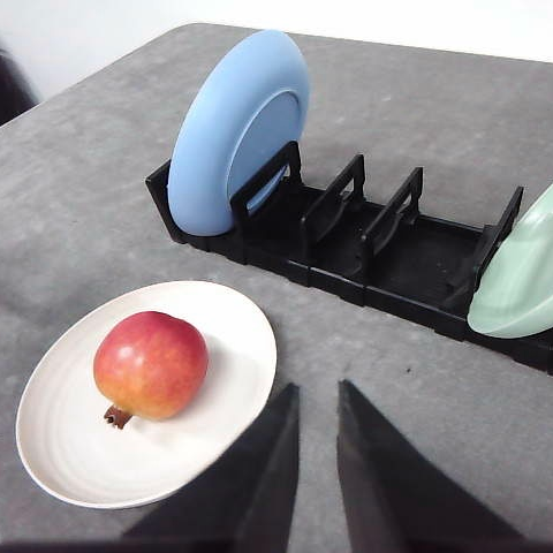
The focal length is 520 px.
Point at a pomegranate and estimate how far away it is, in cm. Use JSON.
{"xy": [149, 364], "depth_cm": 36.4}
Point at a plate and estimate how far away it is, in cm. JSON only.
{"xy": [228, 334], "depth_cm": 44.5}
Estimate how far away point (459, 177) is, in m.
0.567
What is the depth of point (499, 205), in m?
0.525
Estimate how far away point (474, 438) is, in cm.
36.0
